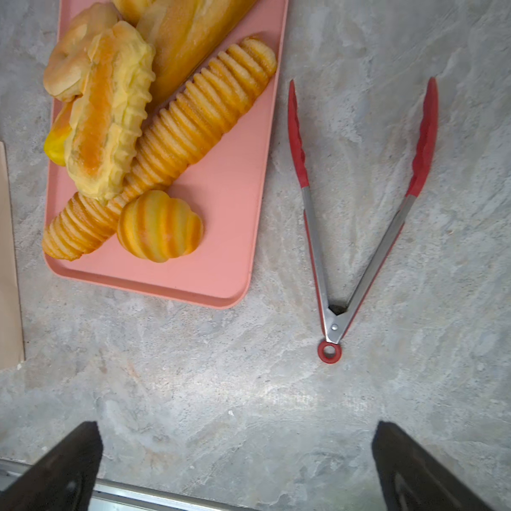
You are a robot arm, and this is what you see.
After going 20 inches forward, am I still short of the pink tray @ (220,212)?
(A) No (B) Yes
(A)
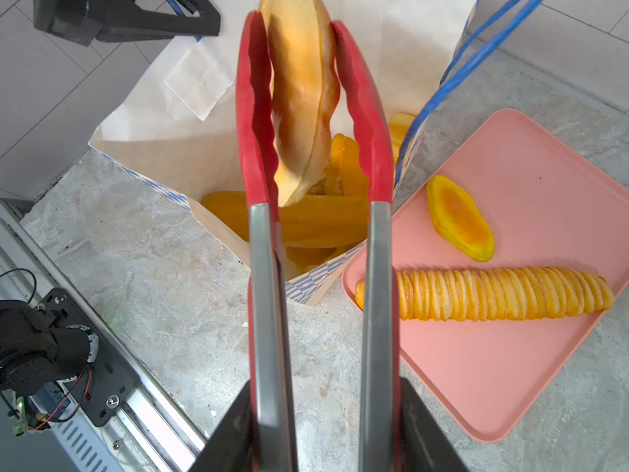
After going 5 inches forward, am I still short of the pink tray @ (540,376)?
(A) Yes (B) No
(A)
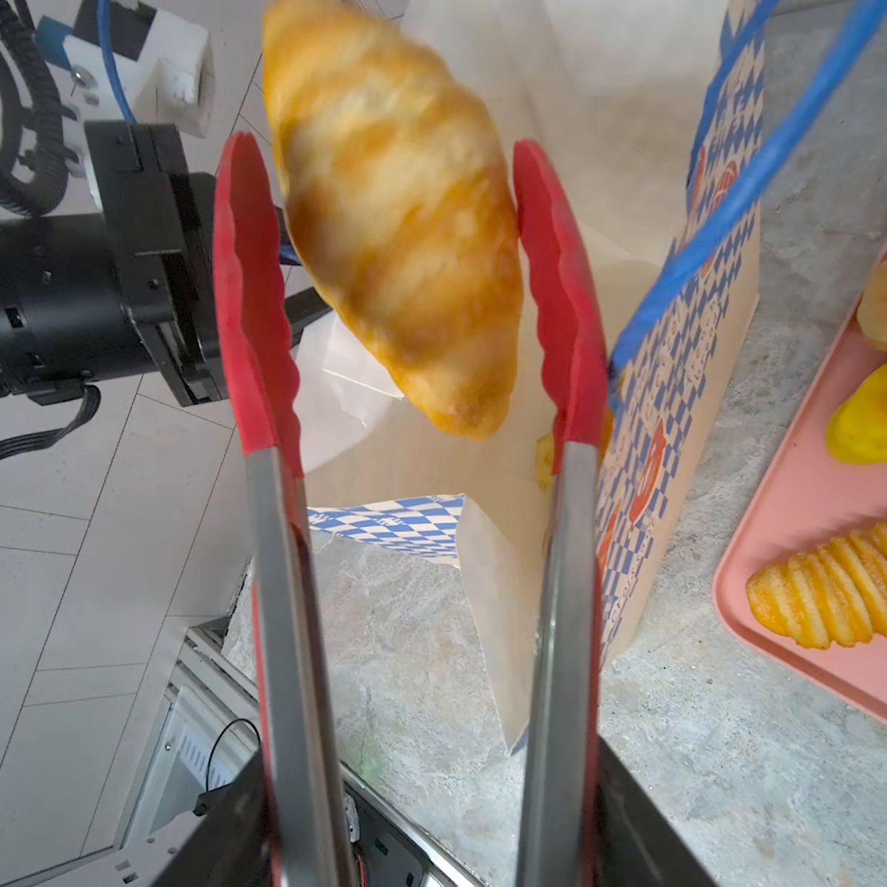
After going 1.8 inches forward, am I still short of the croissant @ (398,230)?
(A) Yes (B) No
(A)
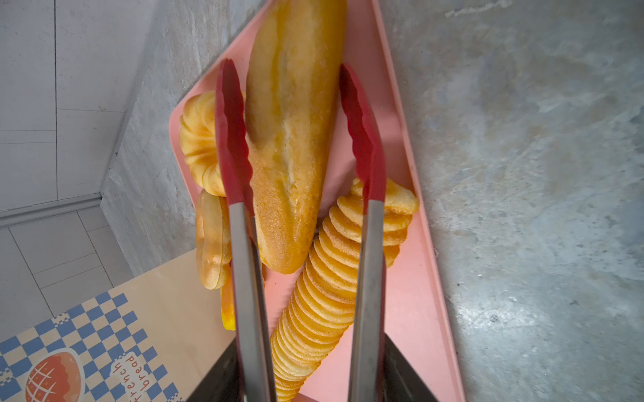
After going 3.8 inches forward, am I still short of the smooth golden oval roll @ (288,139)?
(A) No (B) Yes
(A)
